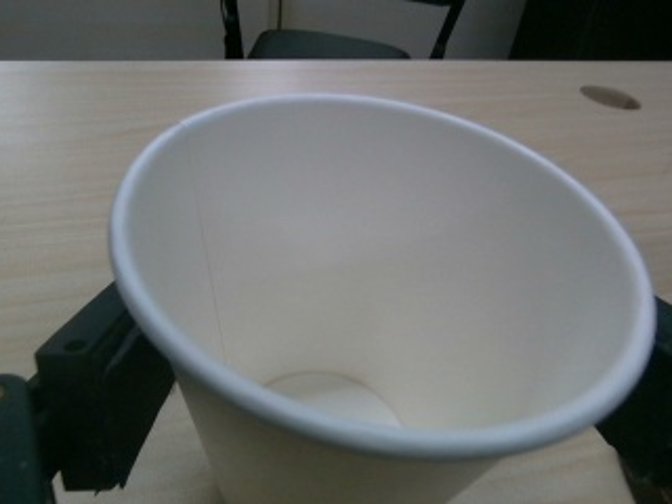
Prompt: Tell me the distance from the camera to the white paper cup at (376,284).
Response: around 0.121 m

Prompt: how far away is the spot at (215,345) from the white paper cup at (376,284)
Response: around 0.044 m

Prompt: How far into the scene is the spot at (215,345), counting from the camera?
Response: around 0.107 m

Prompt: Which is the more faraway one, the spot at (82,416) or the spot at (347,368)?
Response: the spot at (347,368)

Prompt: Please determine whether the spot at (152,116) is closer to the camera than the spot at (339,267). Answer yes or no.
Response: no

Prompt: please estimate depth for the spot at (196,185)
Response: around 0.089 m

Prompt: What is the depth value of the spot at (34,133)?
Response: around 0.233 m

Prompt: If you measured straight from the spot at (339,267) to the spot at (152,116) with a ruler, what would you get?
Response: around 0.200 m

